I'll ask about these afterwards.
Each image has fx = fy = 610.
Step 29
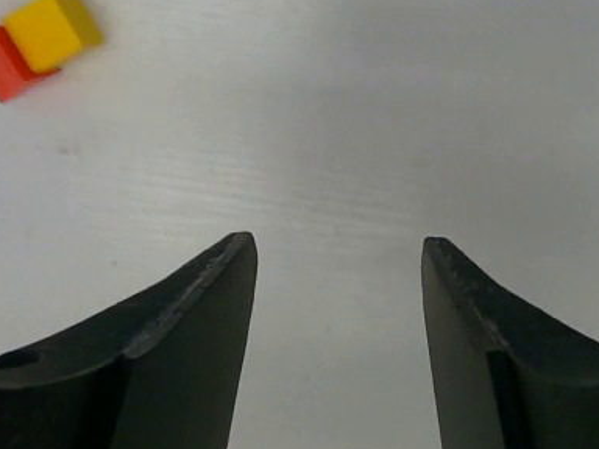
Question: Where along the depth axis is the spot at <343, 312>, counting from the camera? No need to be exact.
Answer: 12 inches.

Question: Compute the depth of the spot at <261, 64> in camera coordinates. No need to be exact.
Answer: 11 inches.

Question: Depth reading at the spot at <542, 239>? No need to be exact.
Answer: 12 inches.

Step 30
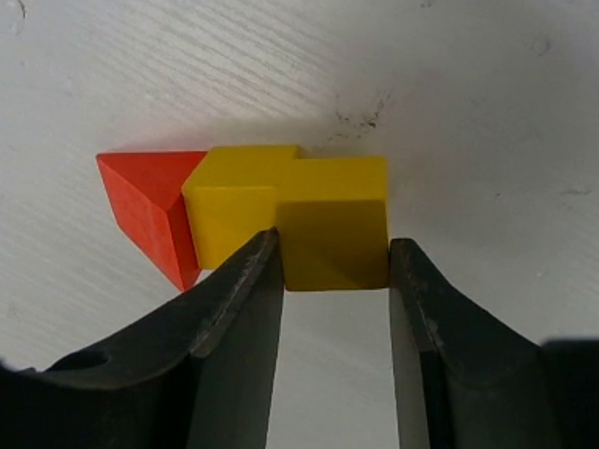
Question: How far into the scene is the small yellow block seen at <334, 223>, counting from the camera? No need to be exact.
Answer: 6 inches.

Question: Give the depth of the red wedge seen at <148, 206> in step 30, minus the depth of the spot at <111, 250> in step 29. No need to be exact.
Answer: -6 inches.

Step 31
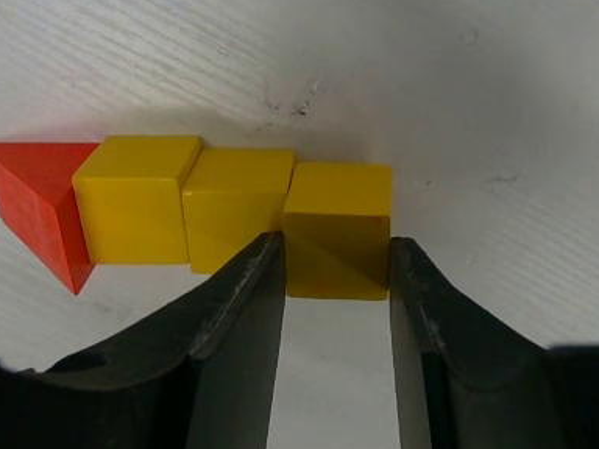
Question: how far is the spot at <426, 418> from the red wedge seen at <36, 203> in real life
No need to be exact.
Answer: 4 inches.

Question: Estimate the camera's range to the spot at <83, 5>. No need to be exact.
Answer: 6 inches.

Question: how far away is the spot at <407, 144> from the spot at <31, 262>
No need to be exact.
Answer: 5 inches.

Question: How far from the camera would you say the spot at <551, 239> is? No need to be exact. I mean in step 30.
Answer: 7 inches.

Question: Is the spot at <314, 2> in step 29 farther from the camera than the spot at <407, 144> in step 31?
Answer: Yes.

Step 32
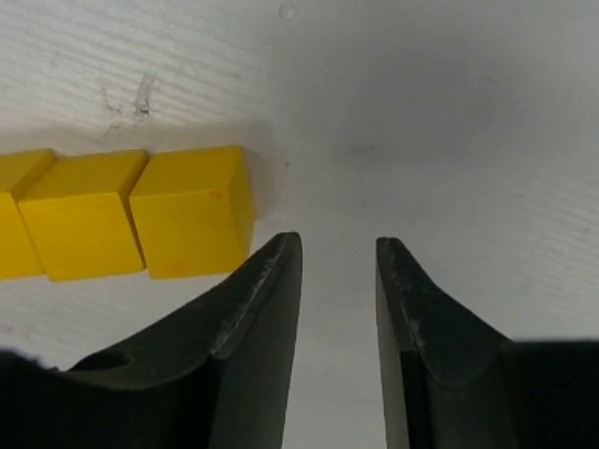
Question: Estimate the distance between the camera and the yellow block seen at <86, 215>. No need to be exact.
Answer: 6 inches.

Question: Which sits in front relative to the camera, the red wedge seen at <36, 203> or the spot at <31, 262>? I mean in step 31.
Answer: The red wedge seen at <36, 203>.

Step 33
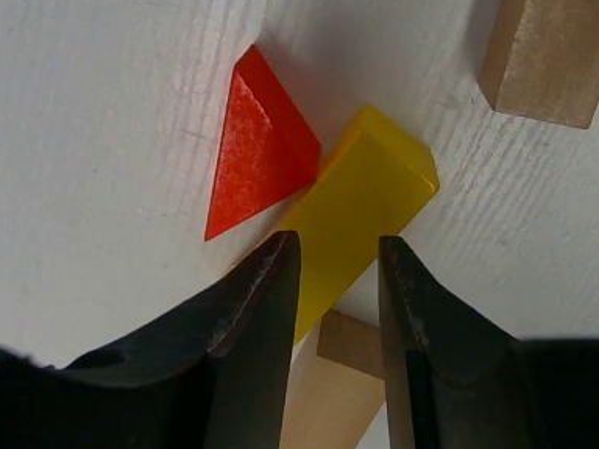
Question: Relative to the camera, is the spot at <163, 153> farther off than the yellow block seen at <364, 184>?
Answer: Yes.

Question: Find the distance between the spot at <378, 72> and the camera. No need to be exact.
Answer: 6 inches.

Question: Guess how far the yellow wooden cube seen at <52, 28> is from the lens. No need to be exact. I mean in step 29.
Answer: 10 inches.

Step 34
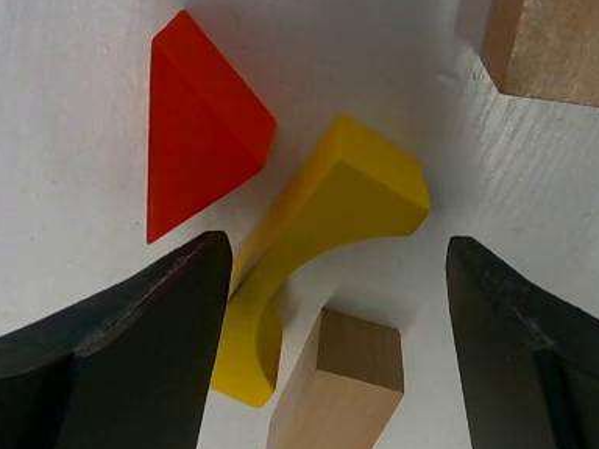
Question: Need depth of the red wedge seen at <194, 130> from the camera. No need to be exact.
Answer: 5 inches.

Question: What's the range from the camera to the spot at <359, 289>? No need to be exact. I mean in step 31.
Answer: 6 inches.

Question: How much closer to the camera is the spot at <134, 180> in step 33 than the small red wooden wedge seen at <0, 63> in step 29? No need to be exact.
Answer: 3 inches.

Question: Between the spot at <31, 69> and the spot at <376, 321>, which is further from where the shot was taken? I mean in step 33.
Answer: The spot at <376, 321>.

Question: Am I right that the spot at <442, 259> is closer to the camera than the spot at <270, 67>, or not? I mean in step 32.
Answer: No.

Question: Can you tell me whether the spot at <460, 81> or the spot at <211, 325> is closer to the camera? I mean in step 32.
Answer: The spot at <211, 325>.

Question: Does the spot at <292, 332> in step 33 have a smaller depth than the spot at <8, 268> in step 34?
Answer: Yes.

